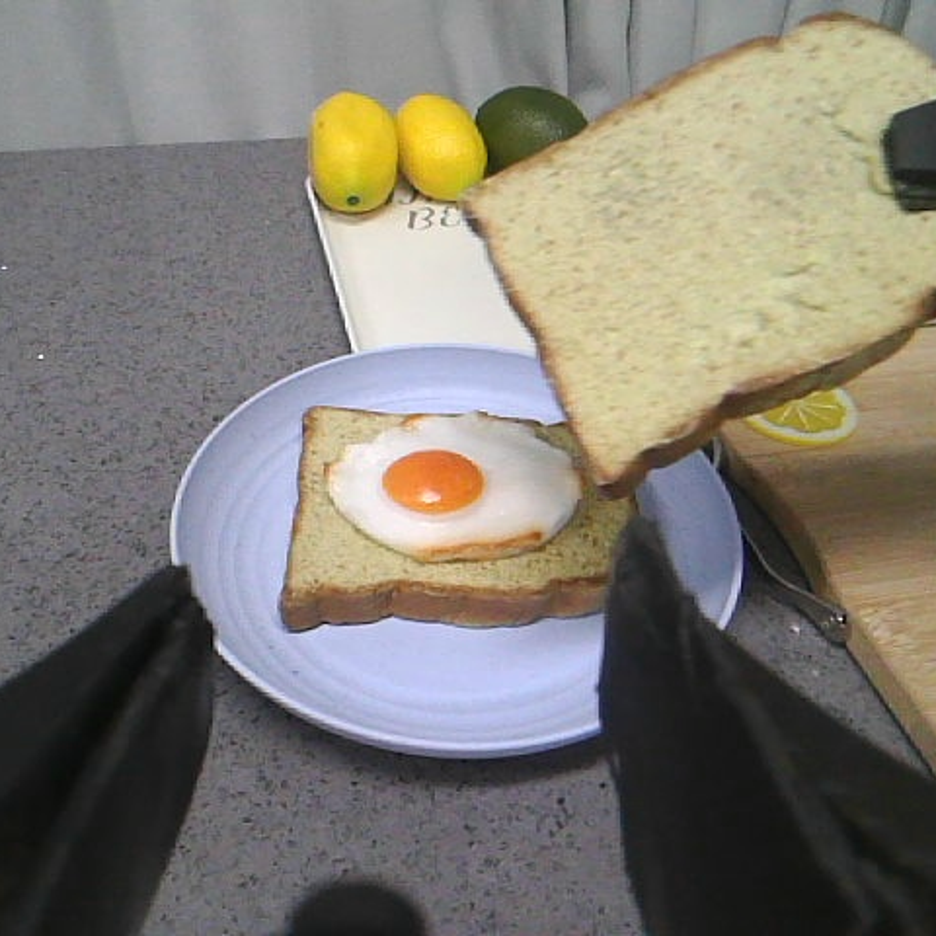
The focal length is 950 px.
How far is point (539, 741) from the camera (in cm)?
30.4
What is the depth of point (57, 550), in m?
0.404
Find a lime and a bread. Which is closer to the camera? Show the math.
Lime: pixel (527, 117), depth ≈ 63.8 cm
Bread: pixel (708, 258), depth ≈ 27.7 cm
Depths: 27.7 < 63.8
Closer: bread
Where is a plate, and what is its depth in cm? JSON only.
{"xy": [414, 687], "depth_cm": 35.0}
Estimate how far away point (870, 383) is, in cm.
47.9
